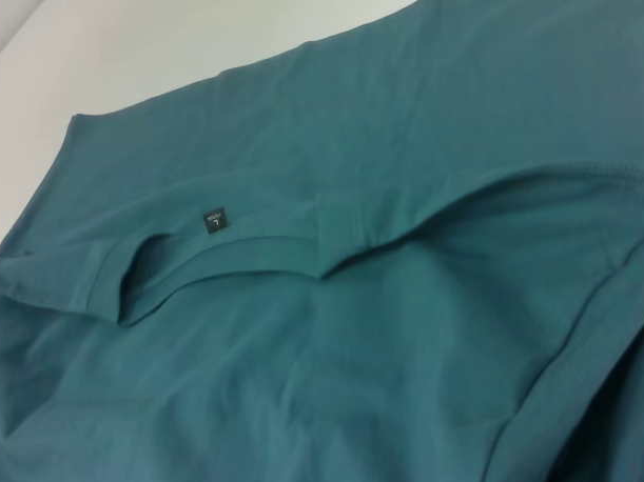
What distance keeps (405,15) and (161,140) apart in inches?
8.91

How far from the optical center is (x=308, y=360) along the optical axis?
1.045 ft

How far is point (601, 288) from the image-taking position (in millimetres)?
273

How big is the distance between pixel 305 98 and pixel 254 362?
0.759ft

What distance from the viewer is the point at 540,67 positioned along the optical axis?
1.254 feet

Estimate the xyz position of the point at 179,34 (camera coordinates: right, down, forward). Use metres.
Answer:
(-0.153, -0.223, 0.695)

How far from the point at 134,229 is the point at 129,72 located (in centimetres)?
28.2

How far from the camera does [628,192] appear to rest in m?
0.296

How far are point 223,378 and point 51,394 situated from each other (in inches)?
5.18

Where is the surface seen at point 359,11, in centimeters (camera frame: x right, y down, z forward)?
(3.2, -19.2, 53.7)

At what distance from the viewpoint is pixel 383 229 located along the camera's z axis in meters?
0.353

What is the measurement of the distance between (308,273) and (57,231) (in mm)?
270

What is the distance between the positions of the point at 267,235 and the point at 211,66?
266 mm

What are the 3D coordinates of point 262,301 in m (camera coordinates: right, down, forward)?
(-0.034, 0.035, 0.363)

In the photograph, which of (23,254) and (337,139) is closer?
(337,139)

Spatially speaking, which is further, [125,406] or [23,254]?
[23,254]

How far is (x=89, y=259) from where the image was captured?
480 millimetres

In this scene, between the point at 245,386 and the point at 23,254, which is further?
the point at 23,254

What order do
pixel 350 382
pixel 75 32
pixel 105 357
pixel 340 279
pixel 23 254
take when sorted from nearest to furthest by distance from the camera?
pixel 350 382, pixel 340 279, pixel 105 357, pixel 23 254, pixel 75 32

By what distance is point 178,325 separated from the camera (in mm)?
384

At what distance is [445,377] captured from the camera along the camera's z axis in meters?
0.274

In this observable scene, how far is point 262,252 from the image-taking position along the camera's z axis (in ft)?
1.286

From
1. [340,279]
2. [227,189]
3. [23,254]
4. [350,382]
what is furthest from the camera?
[23,254]
